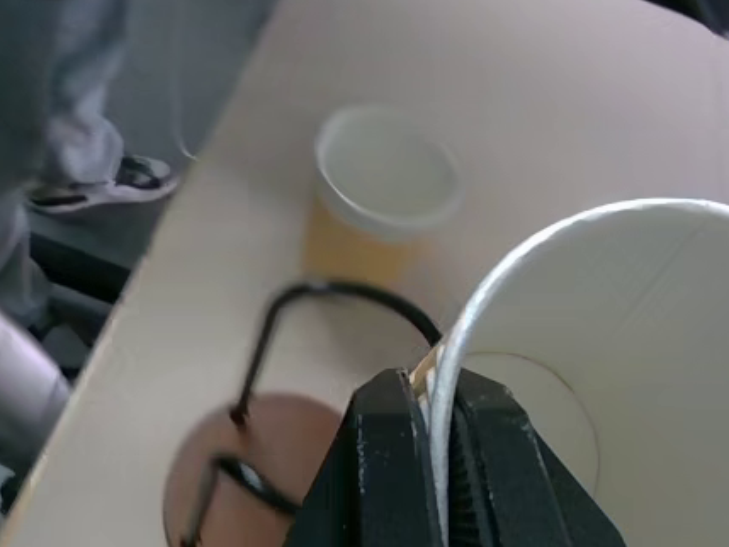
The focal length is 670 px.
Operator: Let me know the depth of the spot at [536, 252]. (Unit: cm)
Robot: 9.1 centimetres
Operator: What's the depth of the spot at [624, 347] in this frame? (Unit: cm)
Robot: 12.7 centimetres
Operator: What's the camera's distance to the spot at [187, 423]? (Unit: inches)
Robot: 12.1 inches
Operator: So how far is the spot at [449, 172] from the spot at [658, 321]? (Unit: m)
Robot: 0.227 metres
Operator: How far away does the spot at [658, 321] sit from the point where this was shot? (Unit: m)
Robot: 0.118 metres
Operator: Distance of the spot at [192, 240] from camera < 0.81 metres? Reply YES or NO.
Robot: YES
